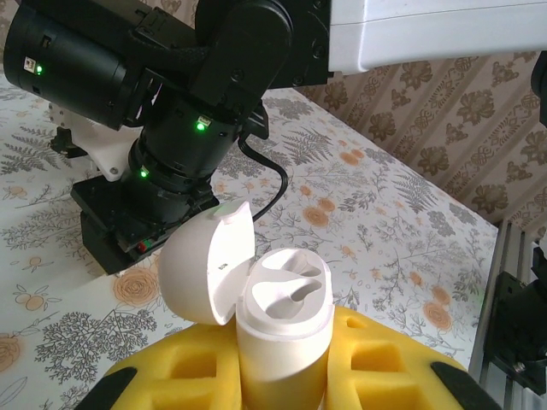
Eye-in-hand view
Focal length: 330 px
the open case at (285, 329) range from camera: 2.4 in
more distant: the point at (151, 83) or the point at (148, 357): The point at (151, 83)
the point at (219, 178) depth: 18.4 in
the point at (449, 229) z-depth: 23.2 in
